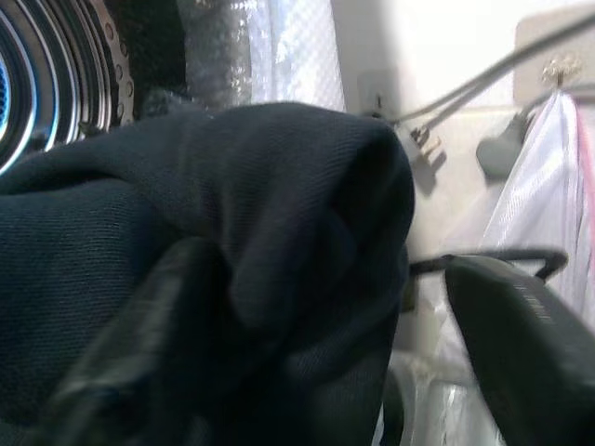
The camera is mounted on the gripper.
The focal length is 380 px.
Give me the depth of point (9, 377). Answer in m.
Roughly 0.072 m.
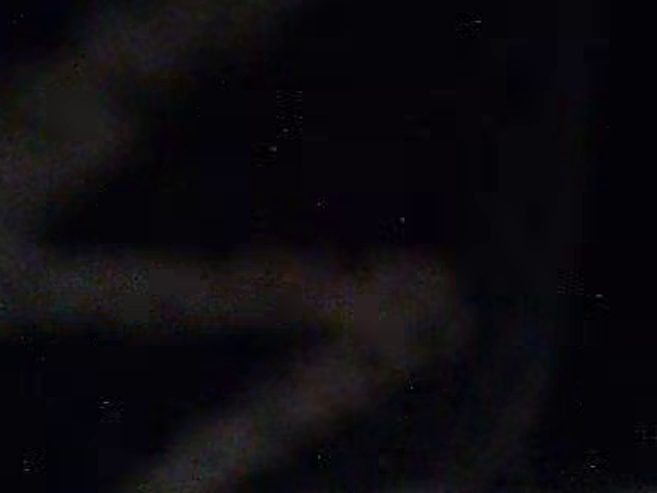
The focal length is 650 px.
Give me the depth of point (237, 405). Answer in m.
Roughly 0.071 m.
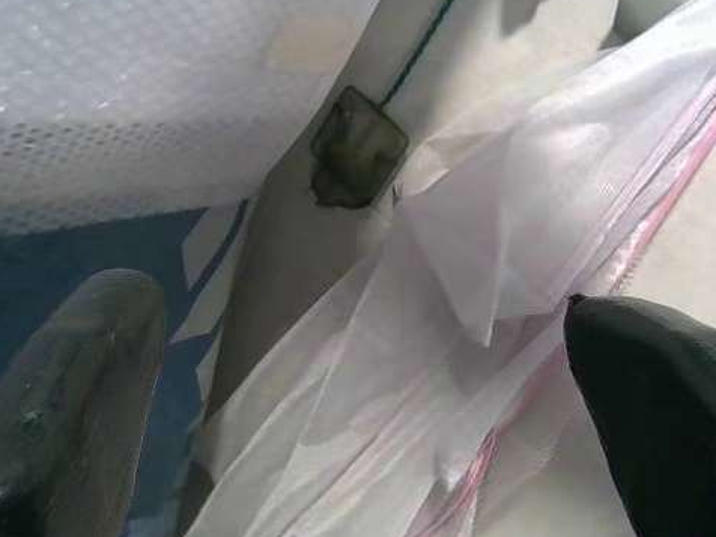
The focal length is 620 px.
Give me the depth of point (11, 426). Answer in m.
Roughly 0.058 m.
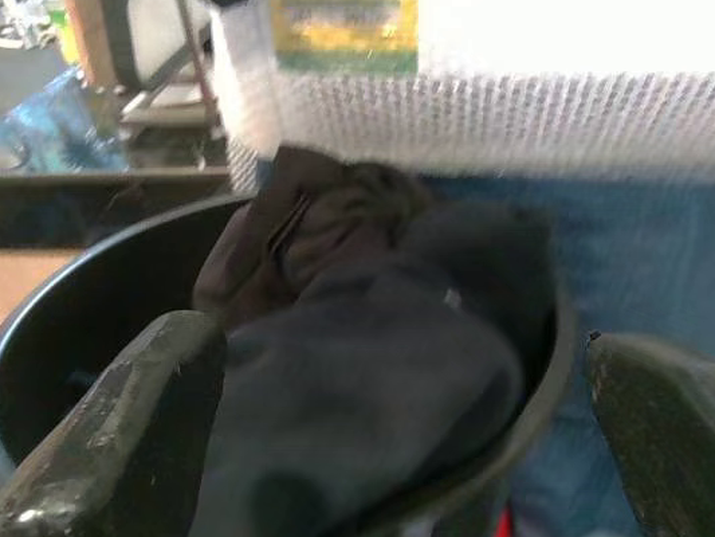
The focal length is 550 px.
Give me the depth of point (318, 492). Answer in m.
Roughly 0.143 m.
